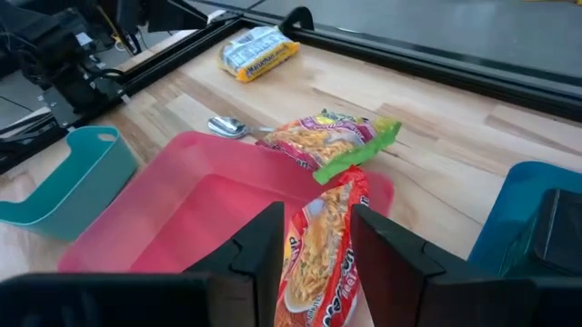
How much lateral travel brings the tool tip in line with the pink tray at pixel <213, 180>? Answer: 11.2 centimetres to the left.
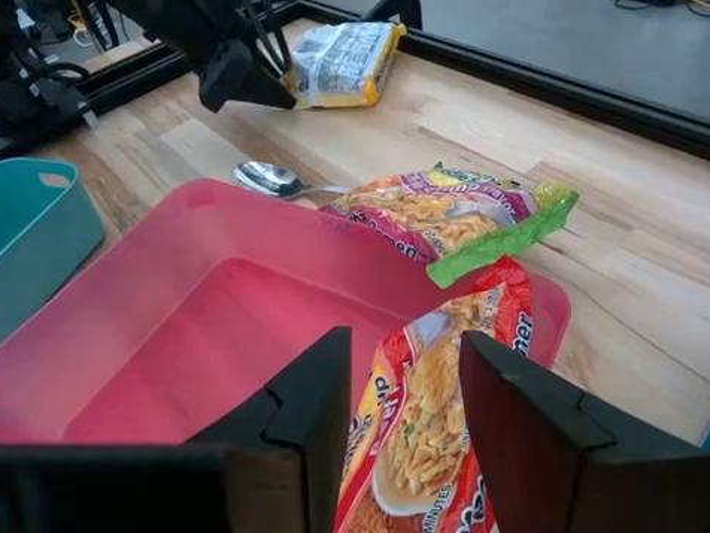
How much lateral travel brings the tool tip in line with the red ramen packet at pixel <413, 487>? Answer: 0.5 centimetres to the right.
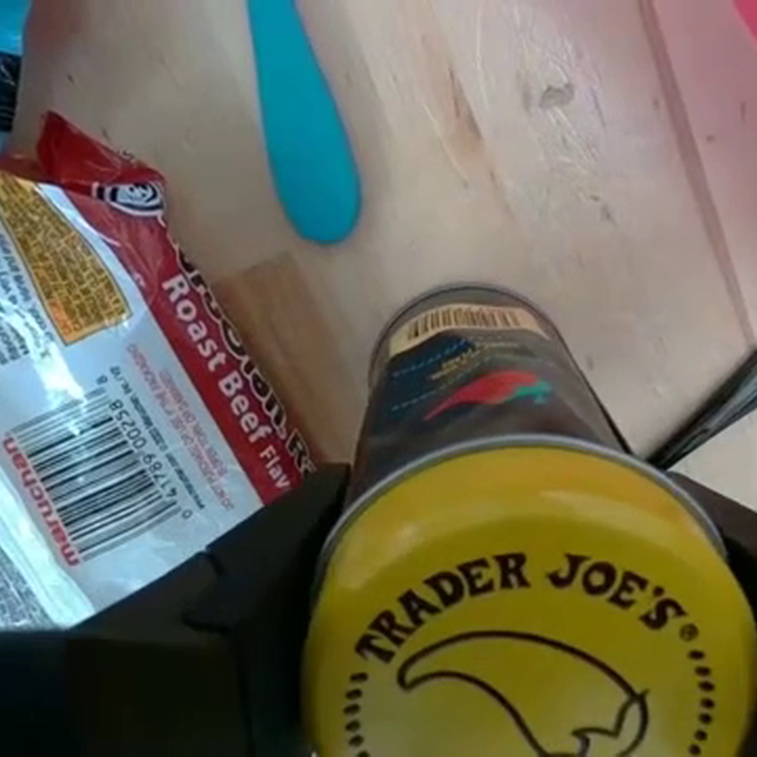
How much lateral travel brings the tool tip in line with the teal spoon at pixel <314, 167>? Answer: 3.9 centimetres to the left.
